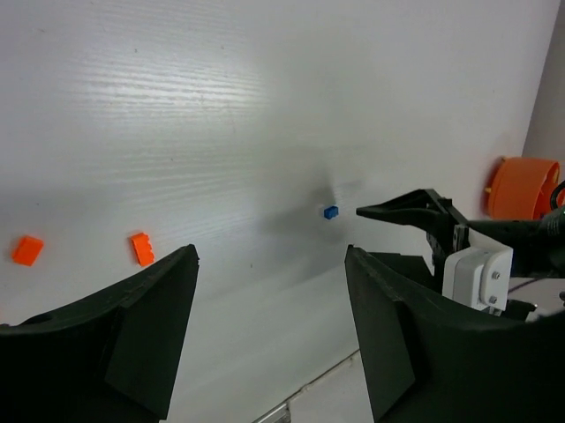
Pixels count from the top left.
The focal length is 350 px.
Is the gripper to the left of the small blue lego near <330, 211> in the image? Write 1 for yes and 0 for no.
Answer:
1
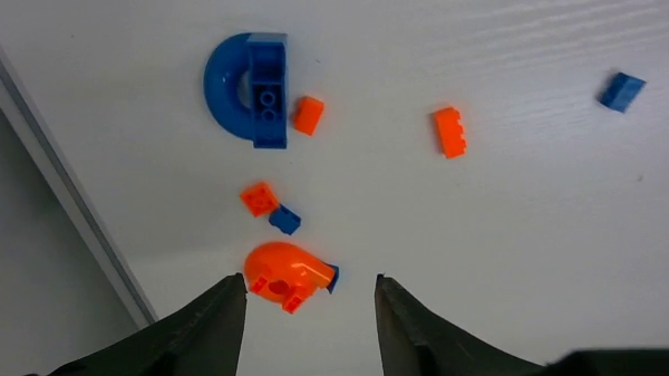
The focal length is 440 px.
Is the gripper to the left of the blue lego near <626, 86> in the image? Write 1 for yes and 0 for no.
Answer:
1
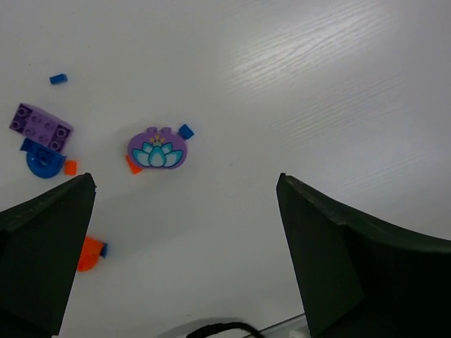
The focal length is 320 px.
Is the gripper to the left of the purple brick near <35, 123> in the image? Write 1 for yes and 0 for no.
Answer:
0
